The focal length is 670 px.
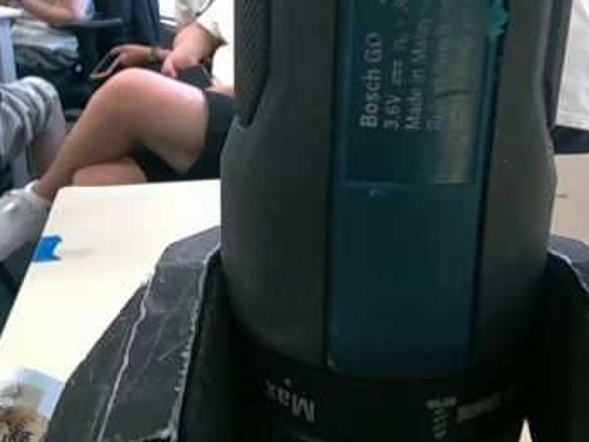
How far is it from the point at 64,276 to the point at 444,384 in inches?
18.49

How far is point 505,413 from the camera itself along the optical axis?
7.6cm

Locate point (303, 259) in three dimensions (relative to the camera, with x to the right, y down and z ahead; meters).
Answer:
(0.001, 0.004, 0.066)

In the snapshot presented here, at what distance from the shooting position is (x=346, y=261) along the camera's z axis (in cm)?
6.5

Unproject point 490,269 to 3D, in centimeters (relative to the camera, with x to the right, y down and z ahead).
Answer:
(1.9, 0.5, 6.7)

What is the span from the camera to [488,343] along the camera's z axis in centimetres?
7.0

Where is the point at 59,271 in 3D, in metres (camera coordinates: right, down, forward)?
(-0.174, 0.036, 0.510)

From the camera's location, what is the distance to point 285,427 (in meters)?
0.075

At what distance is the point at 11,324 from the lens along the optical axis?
1.469 ft

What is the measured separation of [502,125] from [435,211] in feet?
0.033

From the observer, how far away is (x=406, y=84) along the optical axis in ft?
0.193

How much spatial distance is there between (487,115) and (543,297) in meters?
0.026

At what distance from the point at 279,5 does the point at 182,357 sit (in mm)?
33

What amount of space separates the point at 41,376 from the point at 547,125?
9.34 inches

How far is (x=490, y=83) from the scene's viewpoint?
0.059 m

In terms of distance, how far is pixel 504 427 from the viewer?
7.7 centimetres

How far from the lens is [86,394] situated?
0.063 metres

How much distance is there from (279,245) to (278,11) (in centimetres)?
2.3
